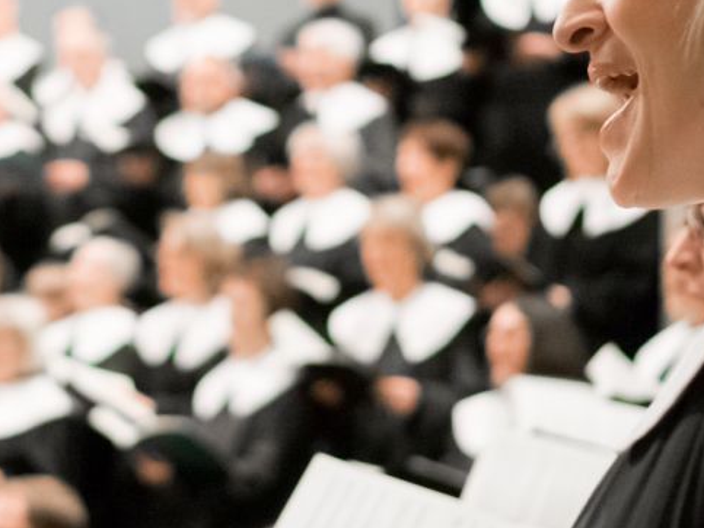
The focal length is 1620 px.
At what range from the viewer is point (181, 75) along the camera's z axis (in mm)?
6666

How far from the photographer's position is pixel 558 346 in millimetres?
4646

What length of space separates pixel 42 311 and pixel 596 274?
6.61ft

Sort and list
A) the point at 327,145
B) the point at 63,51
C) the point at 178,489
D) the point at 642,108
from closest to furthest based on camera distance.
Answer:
the point at 642,108, the point at 178,489, the point at 327,145, the point at 63,51

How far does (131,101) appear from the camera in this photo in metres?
6.82

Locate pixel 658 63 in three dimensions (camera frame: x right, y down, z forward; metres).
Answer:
(0.15, -0.10, 0.80)

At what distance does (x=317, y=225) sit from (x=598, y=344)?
1.26 meters

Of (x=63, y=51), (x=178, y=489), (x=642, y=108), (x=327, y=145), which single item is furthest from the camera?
(x=63, y=51)

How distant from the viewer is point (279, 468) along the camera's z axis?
4820mm

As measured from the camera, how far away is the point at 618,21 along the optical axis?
81 cm

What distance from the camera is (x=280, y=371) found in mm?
5011

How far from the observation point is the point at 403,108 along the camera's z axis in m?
5.96

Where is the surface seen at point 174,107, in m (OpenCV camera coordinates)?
(-0.74, -0.66, 6.73)

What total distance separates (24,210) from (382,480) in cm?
542

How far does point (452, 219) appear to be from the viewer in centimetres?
543

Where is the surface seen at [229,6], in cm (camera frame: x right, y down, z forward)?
(-56, -118, 738)

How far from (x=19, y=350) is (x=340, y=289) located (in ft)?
3.62

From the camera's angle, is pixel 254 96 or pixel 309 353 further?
pixel 254 96

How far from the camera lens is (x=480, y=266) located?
5.16 metres

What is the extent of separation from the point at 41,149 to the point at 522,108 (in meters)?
2.11

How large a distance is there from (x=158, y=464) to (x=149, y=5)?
11.6 ft

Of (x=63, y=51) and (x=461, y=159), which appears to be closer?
(x=461, y=159)

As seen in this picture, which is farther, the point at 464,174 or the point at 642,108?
the point at 464,174
